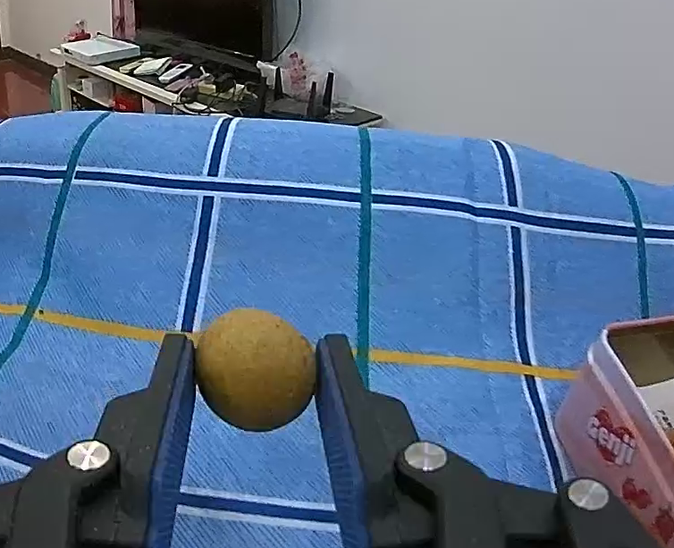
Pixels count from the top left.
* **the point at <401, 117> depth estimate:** 152.6cm
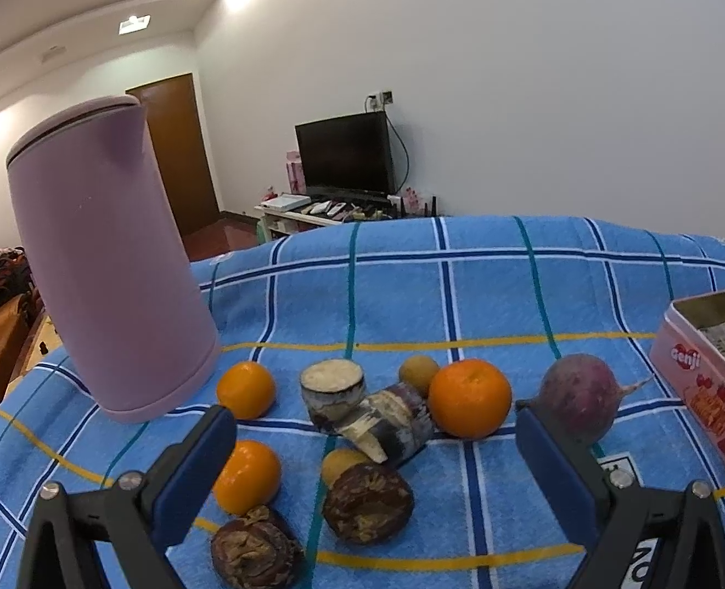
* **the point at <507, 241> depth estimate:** 27.7cm
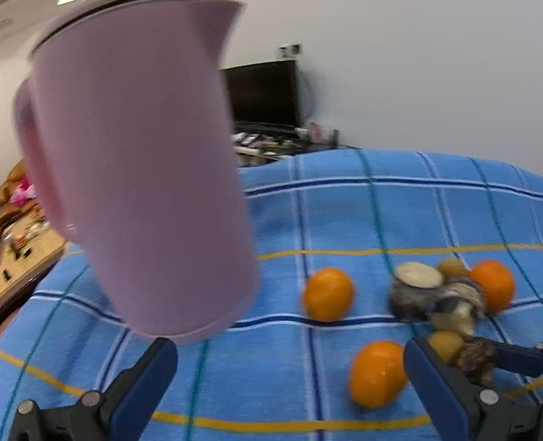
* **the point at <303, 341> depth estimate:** 16.9cm
